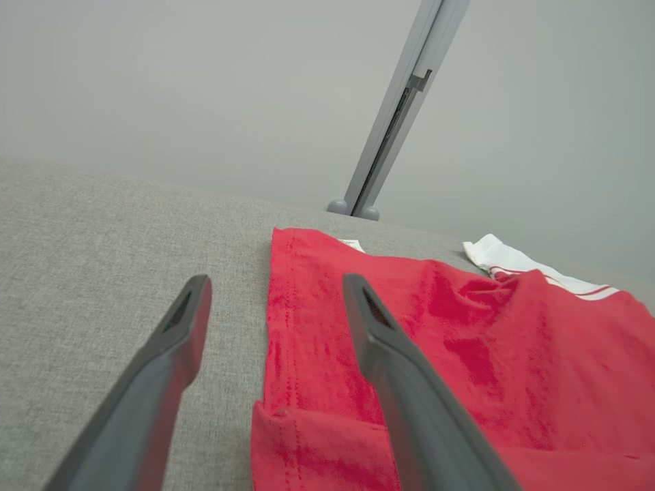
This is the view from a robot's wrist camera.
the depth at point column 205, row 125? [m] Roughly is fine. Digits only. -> 0.58
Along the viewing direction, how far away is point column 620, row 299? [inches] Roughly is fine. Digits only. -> 14
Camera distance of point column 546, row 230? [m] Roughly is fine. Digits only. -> 0.84
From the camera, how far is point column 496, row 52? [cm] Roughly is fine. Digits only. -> 60
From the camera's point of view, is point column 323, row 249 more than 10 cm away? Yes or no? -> yes
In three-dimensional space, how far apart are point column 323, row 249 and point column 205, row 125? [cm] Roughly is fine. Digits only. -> 45
